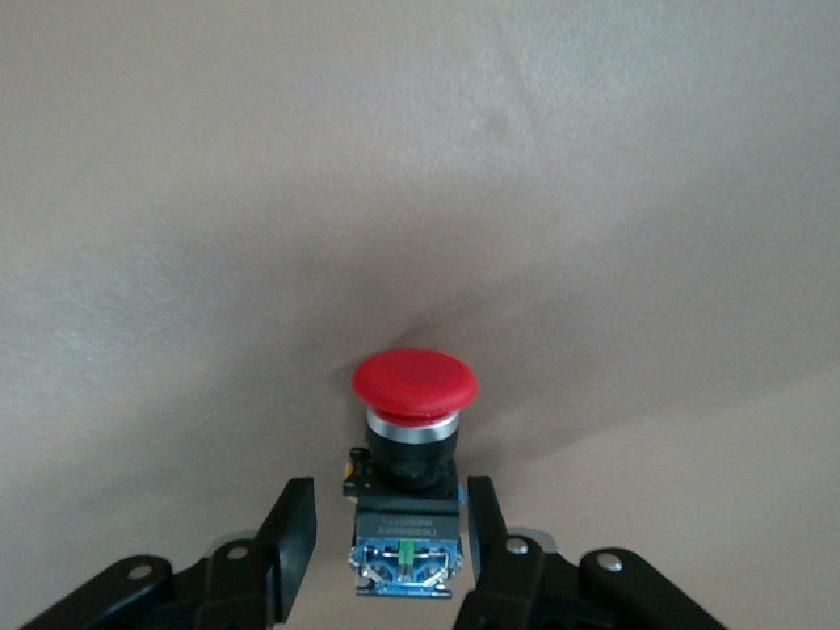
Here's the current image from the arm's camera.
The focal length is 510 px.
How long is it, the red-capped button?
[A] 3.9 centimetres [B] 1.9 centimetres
A
